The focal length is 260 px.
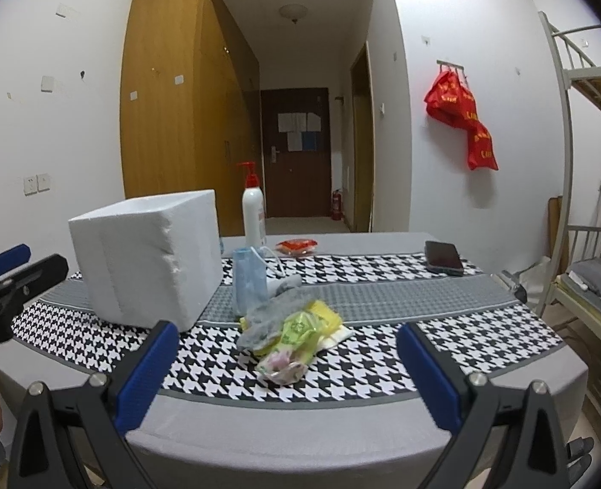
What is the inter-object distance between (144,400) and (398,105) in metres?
1.762

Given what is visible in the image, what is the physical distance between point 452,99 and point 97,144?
2075mm

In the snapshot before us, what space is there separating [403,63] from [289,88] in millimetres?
2792

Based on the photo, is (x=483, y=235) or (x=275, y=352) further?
(x=483, y=235)

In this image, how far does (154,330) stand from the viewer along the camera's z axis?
9.3 cm

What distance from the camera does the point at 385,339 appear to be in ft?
0.949

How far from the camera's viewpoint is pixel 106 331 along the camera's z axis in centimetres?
28.8

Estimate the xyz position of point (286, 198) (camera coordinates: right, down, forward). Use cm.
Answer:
(-21.5, -72.8, 406.9)

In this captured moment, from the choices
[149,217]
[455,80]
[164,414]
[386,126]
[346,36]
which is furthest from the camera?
[346,36]

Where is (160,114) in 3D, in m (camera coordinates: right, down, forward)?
(-0.885, -0.837, 1.342)

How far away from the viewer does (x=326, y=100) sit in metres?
3.566

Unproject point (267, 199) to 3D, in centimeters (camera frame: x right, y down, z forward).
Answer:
(-52.0, -72.0, 407.7)

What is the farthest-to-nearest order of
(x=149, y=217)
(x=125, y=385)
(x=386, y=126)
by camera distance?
1. (x=386, y=126)
2. (x=149, y=217)
3. (x=125, y=385)

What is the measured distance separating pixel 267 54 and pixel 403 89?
2.908 metres

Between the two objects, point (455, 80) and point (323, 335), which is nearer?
point (323, 335)

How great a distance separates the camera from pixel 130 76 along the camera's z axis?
1232 mm

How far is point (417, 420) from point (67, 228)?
1.573 meters

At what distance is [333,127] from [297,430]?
4.057 meters

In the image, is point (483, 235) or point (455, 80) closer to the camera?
point (455, 80)

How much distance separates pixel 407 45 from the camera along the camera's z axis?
1098mm

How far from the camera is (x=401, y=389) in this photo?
0.213 m

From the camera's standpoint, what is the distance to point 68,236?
0.981 metres

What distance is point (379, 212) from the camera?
2.054 m
